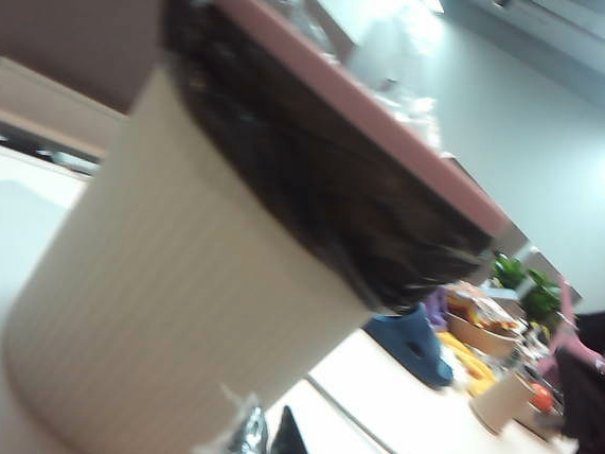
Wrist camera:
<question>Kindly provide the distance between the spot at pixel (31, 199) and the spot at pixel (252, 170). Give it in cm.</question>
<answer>34.5 cm.</answer>
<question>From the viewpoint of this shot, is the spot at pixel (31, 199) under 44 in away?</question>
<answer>Yes.</answer>
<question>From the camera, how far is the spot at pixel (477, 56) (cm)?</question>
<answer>552.3 cm.</answer>
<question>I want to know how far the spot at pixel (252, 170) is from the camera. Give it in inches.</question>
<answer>8.5 in.</answer>
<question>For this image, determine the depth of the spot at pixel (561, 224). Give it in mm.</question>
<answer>4730 mm.</answer>
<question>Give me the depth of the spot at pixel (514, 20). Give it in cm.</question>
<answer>532.8 cm.</answer>
